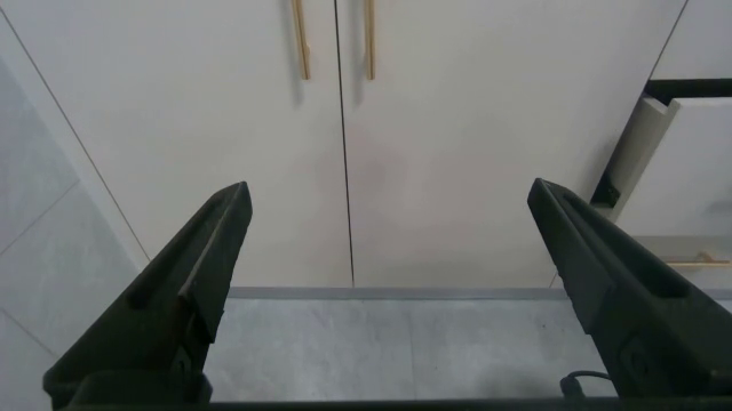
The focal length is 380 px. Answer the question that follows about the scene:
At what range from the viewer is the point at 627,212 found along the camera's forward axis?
1.793ft

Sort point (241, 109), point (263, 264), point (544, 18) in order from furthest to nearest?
point (263, 264), point (241, 109), point (544, 18)

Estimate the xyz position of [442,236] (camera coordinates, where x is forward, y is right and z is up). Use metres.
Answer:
(0.671, 0.141, -0.047)

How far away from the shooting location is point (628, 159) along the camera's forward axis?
52.5cm

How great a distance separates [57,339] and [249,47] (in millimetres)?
529

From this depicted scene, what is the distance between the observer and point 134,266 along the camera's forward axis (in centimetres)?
72.5

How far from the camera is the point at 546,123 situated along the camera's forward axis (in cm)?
52.2

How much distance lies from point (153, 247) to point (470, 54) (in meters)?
0.63

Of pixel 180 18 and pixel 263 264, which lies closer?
pixel 180 18

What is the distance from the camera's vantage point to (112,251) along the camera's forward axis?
2.193 ft

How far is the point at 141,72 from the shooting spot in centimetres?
47.6

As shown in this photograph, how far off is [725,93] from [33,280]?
98.3 cm

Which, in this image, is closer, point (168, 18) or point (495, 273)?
point (168, 18)

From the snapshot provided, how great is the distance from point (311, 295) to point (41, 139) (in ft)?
1.84

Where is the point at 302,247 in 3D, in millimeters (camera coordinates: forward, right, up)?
(691, -112, -67)

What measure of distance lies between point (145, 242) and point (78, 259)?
10.5 cm

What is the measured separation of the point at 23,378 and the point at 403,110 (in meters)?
0.65

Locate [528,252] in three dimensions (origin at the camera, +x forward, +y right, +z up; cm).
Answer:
(69.7, 31.0, -7.9)

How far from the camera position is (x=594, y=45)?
1.484 ft

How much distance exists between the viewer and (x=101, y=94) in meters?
0.49

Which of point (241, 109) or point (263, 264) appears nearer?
point (241, 109)

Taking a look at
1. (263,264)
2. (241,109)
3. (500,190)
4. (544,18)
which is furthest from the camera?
(263,264)

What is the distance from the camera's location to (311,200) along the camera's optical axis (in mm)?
617
